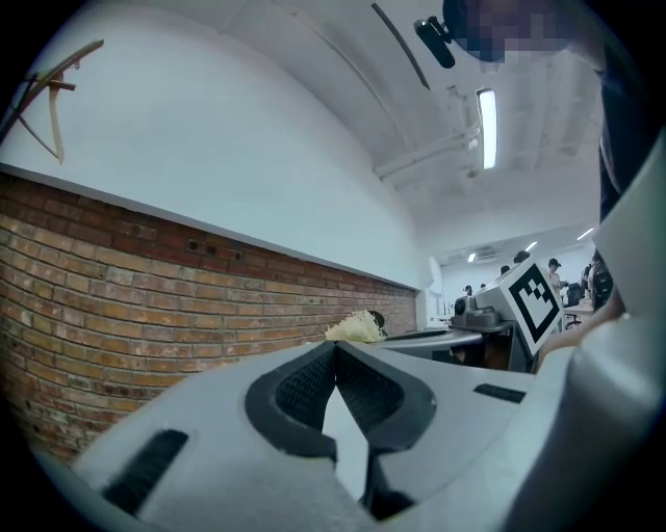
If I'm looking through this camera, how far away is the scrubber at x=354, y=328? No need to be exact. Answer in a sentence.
Seen from the camera, the scrubber at x=354, y=328 lies at a depth of 137mm.
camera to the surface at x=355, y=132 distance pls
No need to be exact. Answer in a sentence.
In this image, the depth of the surface at x=355, y=132 is roughly 1556mm.
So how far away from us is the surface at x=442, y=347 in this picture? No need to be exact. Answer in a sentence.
The z-distance from the camera to the surface at x=442, y=347 is 95mm.
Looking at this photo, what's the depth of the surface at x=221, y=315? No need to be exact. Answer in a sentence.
In this image, the depth of the surface at x=221, y=315 is roughly 543mm.
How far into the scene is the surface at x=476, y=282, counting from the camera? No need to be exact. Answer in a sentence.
The distance between the lens and the surface at x=476, y=282 is 4244mm.
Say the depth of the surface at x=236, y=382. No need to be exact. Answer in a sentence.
From where the picture was taken, the surface at x=236, y=382 is about 56mm away.
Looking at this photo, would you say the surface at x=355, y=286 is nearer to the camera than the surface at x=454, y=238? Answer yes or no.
Yes.
